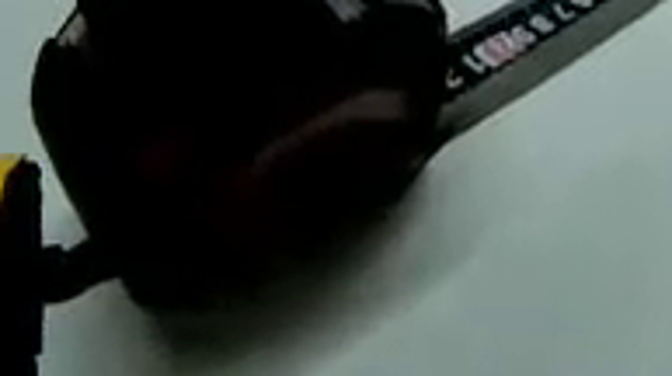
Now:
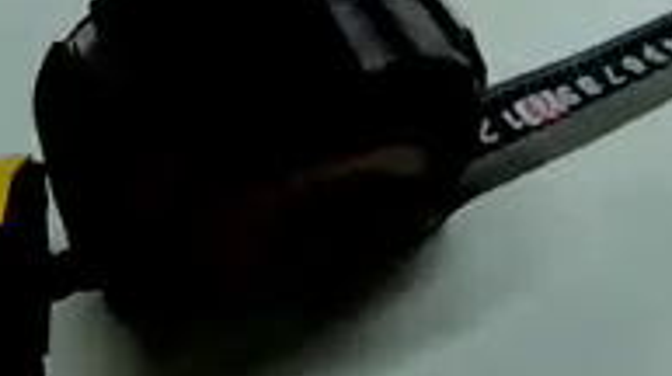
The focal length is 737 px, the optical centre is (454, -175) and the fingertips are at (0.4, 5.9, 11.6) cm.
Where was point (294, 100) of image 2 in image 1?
[276, 59]
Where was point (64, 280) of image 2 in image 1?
[66, 275]
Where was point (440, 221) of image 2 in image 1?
[421, 164]
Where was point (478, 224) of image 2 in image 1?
[455, 166]
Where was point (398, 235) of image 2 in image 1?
[386, 182]
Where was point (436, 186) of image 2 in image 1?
[416, 129]
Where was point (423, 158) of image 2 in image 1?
[403, 101]
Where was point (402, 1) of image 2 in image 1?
out of view
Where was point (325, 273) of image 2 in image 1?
[317, 230]
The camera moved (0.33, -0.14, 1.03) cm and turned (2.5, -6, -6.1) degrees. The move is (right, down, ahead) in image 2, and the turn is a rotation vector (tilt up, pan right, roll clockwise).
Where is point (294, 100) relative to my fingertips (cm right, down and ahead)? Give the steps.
Match in image 1: (276, 59)
Lens distortion: large, but it has little effect on this depth
Corrected for the turn = (276, 59) rotated by (-2.5, 6, 6.1) degrees = (329, 73)
Shift in x = 329 - 294 = 35 px
Pixels from centre = 329 - 454 = -125 px
Depth = (focal length * move right - pixels from centre * move ahead) / shift = (737 * 0.33 - (-125) * 1.03) / 35 = (243.21 - (-128.75)) / 35 = 371.96 / 35 = 10.6 cm
Right of the camera ~ -2.5 cm
Down from the camera ~ 4.2 cm
Offset = (right, down, depth) - fingertips = (-2.5, 4.2, 10.6) - (0.4, 5.9, 11.6) = (-2.9, -1.7, -1.0) cm
Would closing now pinch that exact spot? maybe
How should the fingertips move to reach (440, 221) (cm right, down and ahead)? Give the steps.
Match in image 1: (421, 164)
Lens distortion: too large to triangulate
Depth ~ 16.2 cm
Right of the camera ~ -0.3 cm
Down from the camera ~ 9.7 cm
Offset = (right, down, depth) - fingertips = (-0.3, 9.7, 16.2) - (0.4, 5.9, 11.6) = (-0.7, 3.8, 4.6) cm
Would closing now pinch that exact spot? no
